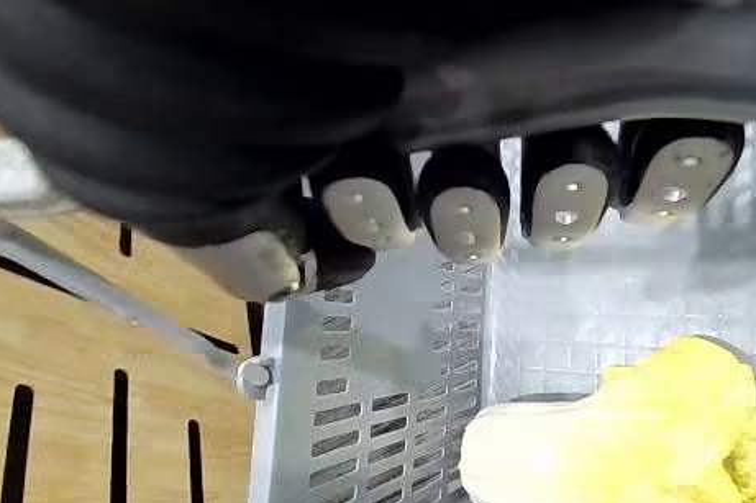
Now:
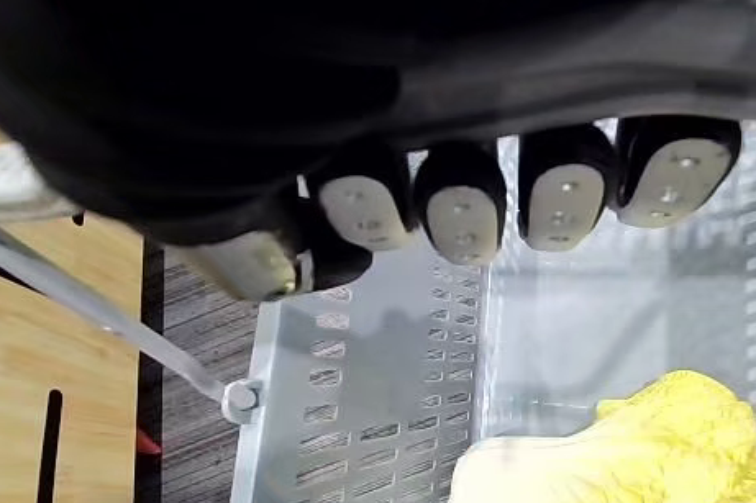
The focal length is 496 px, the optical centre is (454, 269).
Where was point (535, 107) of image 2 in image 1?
on the gripper
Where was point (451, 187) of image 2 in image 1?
on the gripper
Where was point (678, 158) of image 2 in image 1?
on the gripper
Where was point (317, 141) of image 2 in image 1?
on the gripper
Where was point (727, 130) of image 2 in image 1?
on the gripper
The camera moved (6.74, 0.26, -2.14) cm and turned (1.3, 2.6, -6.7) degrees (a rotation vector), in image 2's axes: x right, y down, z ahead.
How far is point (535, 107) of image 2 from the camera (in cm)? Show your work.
Same point in image 1: it moves with the camera, so can't triangulate
Depth ~ 6.4 cm
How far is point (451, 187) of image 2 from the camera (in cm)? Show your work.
Same point in image 1: it moves with the camera, so can't triangulate
Depth ~ 7.7 cm
